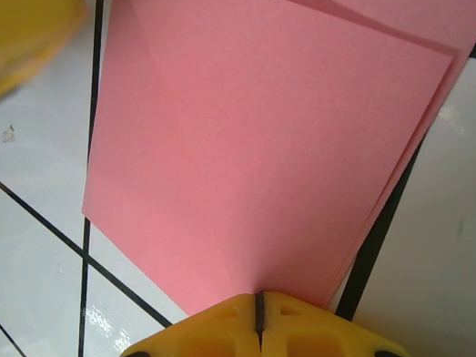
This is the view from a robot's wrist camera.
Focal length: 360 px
State the up/down offset of the salmon-pink paper sheet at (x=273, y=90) from the gripper's pointing line in the gripper's own frame.
Options: down by 54mm | up by 54mm
-> up by 54mm
Along the approach vector, what's the offset from the TCP to the salmon-pink paper sheet? Measure in mm. Roughly is fine.
-> 14mm
